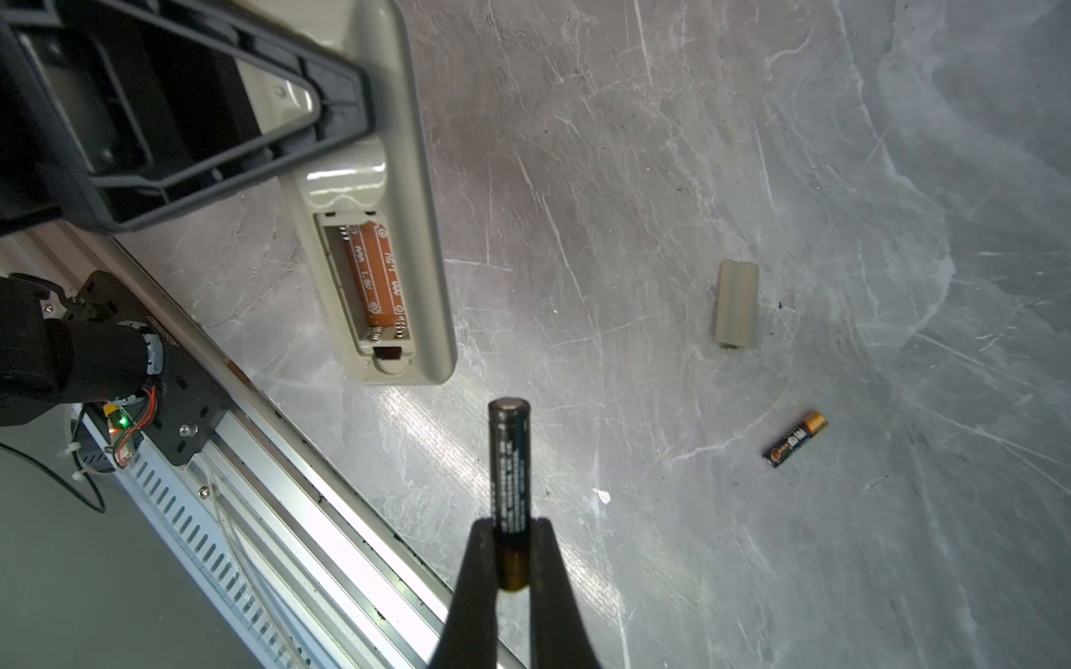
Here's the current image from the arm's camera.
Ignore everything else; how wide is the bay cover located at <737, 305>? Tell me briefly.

Close to 2.6 centimetres.

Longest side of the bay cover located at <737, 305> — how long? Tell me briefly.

Probably 5.8 centimetres.

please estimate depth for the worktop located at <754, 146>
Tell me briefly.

Roughly 27.3 centimetres.

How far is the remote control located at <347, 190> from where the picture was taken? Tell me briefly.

Roughly 11.9 centimetres.

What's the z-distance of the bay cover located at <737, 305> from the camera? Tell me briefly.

Close to 25.6 centimetres.

